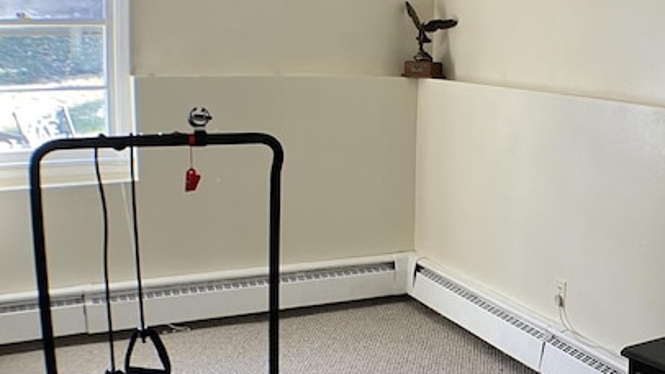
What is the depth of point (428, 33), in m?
4.451
